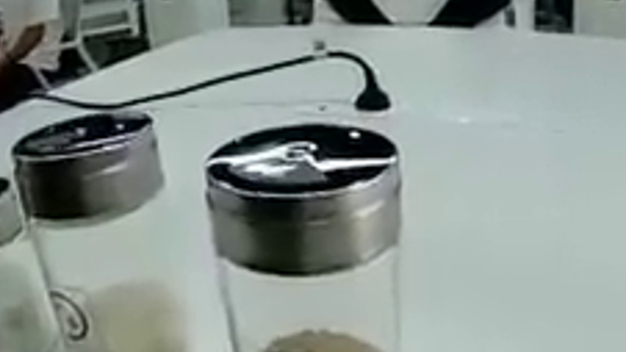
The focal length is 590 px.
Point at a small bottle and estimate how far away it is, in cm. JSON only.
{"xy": [300, 198], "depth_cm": 14.2}
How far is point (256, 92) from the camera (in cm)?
70.8
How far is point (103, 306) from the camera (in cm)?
20.3
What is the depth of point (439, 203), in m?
0.394
